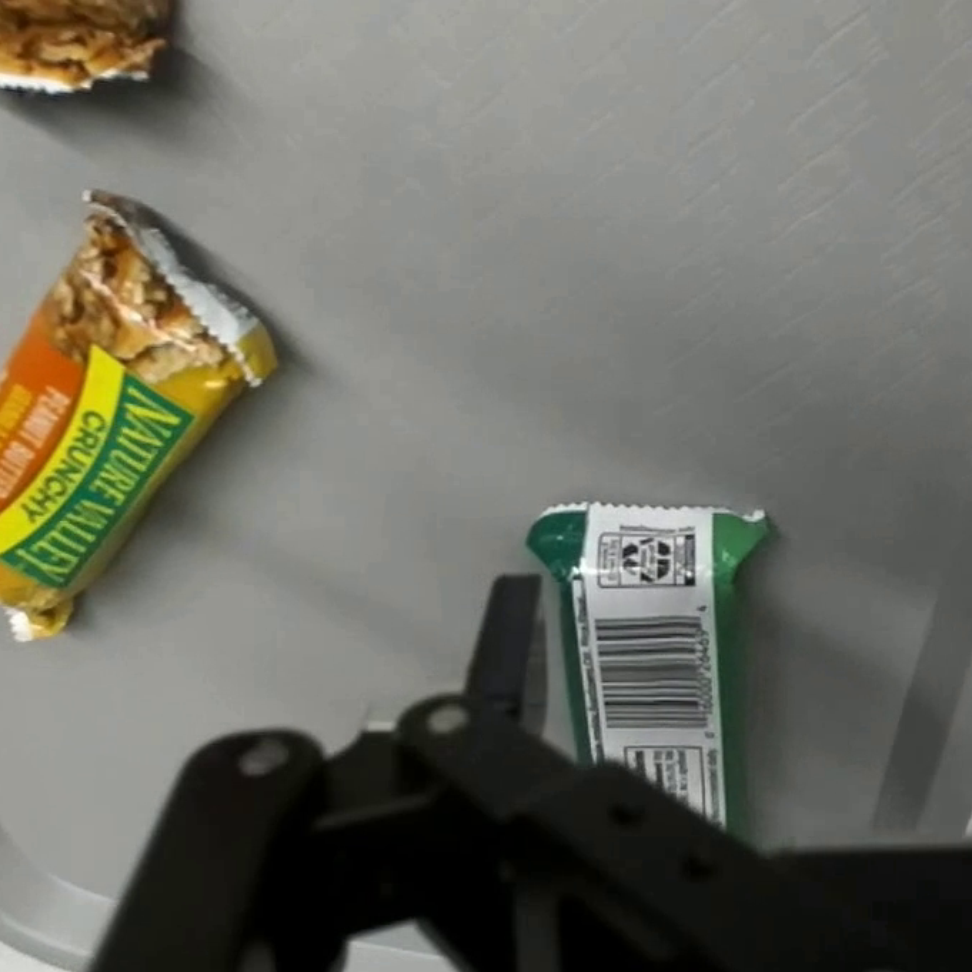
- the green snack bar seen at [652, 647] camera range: 0.243 m.
